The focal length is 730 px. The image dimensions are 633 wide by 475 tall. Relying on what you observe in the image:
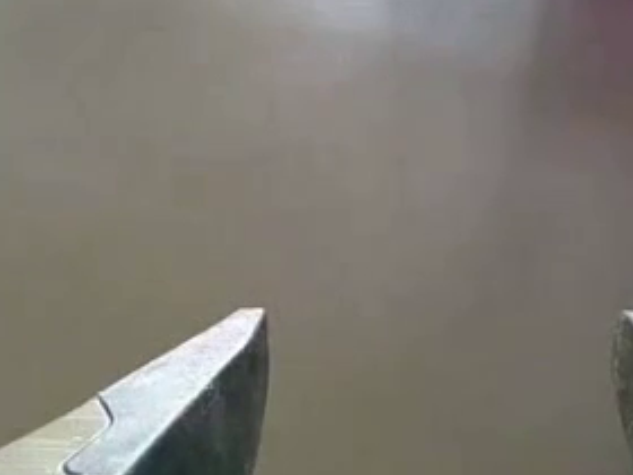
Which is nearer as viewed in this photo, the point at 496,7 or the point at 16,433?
the point at 16,433

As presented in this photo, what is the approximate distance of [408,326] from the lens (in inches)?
11.20

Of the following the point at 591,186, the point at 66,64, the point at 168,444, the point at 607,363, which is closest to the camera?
the point at 168,444

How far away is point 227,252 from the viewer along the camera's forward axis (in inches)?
12.00

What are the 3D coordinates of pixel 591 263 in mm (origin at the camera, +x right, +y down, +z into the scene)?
(113, 11, 293)

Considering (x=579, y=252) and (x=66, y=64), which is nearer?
(x=579, y=252)

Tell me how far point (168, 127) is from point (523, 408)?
197 mm

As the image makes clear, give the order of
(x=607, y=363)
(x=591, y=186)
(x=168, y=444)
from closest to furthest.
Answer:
(x=168, y=444) < (x=607, y=363) < (x=591, y=186)

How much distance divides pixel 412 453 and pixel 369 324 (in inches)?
2.02

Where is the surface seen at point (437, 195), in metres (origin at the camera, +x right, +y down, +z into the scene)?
(0.052, -0.018, 0.313)

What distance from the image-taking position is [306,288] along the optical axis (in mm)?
295

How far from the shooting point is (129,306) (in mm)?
297

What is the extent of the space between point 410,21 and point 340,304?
0.526 ft

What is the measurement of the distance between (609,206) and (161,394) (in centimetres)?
26.9

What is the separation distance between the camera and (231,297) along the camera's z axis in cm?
29.5

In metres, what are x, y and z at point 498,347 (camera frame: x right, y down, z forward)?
(0.070, 0.042, 0.278)

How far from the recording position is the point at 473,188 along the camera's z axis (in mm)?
313

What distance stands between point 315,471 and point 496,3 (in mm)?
250

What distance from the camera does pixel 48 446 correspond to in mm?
68

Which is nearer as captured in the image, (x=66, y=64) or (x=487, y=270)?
(x=487, y=270)

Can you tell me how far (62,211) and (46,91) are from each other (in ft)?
0.23

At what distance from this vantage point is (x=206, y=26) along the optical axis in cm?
37.2

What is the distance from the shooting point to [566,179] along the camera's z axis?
1.029ft
